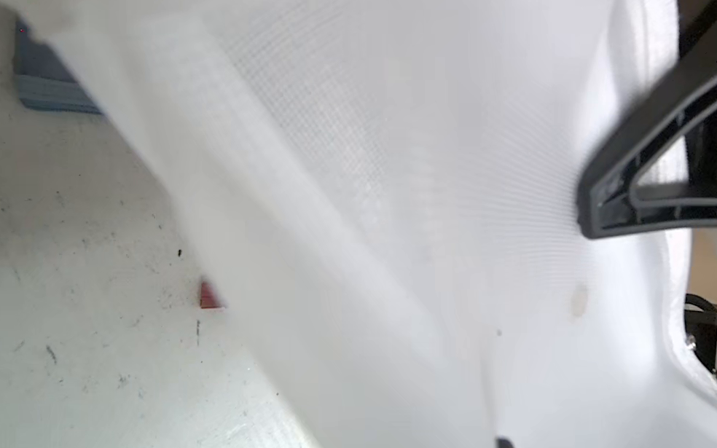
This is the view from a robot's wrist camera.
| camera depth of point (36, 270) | 27.2 centimeters |
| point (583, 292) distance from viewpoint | 12.4 centimeters |
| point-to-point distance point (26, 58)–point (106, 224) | 8.3 centimeters |
